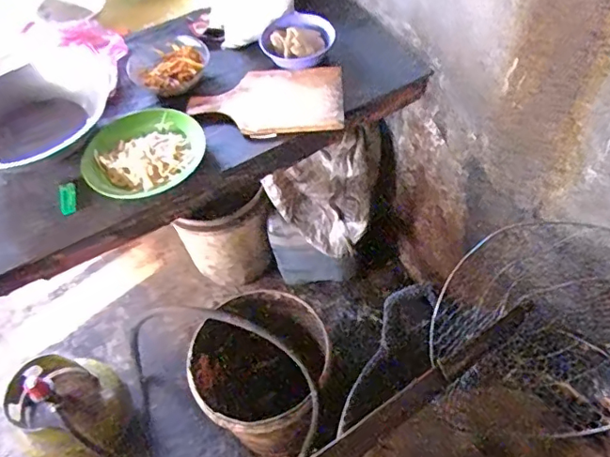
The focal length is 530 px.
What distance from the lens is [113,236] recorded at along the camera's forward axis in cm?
95.1

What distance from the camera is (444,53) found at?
42.46 inches

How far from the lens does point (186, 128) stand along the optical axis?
3.373 feet

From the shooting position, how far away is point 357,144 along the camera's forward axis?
129.6 centimetres

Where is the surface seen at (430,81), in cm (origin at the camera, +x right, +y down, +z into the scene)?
(27.0, -31.7, 114.5)

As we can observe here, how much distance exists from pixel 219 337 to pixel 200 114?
0.504m

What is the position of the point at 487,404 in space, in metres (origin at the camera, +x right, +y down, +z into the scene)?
(0.253, 0.245, 0.740)

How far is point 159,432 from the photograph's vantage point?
1.620 m

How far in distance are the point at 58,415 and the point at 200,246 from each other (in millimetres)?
571

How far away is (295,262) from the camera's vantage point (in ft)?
5.498

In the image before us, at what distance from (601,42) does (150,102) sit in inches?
32.31

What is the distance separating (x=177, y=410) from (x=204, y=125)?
0.975m

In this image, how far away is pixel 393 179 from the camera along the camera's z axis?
152.1 cm

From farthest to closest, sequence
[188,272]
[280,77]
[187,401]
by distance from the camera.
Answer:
[188,272]
[187,401]
[280,77]

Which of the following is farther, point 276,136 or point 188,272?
point 188,272

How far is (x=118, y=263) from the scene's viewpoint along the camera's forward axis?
1.897m

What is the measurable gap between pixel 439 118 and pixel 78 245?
0.789 metres

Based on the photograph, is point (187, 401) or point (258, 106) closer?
point (258, 106)

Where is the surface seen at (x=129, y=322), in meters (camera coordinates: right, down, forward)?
(-0.581, 0.311, 1.755)

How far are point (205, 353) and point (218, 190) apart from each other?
41.6 cm

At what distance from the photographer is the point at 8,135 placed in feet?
3.744

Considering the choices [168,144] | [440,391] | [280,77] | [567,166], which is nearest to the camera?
[440,391]

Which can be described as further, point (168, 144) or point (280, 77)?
point (280, 77)
